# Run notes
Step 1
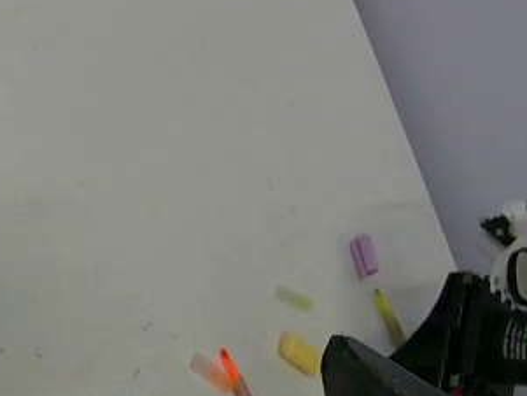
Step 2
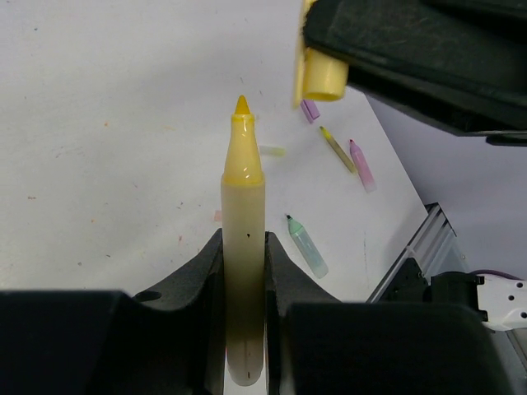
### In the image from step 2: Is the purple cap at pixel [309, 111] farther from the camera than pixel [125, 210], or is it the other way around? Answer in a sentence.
Checking the purple cap at pixel [309, 111] against pixel [125, 210], the farther from the camera turns out to be the purple cap at pixel [309, 111].

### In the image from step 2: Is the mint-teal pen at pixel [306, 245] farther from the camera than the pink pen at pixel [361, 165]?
No

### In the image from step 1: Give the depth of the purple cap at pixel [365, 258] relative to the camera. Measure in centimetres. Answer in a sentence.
The purple cap at pixel [365, 258] appears at a camera distance of 71 centimeters.

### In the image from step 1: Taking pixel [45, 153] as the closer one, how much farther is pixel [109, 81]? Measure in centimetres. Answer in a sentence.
The extra depth of pixel [109, 81] over pixel [45, 153] is 8 centimeters.

